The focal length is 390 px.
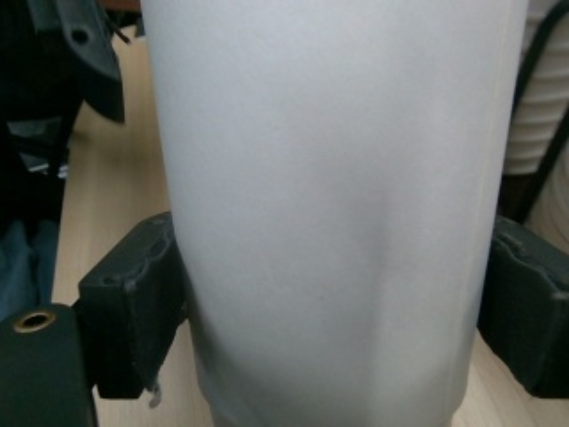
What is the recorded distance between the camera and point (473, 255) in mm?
68

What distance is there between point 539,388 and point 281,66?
7.1cm

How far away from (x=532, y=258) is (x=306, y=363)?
46 mm

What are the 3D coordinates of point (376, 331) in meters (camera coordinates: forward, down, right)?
(0.065, 0.020, 0.016)

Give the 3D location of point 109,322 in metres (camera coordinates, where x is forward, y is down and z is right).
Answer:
(0.066, 0.018, -0.030)

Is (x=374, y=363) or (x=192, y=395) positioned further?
(x=192, y=395)

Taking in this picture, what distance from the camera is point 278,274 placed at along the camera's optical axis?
63 millimetres

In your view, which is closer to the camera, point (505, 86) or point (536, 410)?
point (505, 86)

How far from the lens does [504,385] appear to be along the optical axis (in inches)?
7.29

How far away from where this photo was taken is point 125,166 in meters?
0.321

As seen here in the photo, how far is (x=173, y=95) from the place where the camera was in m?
0.062

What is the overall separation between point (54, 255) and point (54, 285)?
37 mm

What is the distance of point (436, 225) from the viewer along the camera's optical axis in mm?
61

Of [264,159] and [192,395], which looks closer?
[264,159]

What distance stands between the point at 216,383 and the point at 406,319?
4.2 cm

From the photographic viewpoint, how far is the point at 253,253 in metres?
0.063

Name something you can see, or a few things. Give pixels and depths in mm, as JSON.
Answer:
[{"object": "white paper cup", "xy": [324, 205], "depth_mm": 57}]

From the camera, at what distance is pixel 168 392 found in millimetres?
208
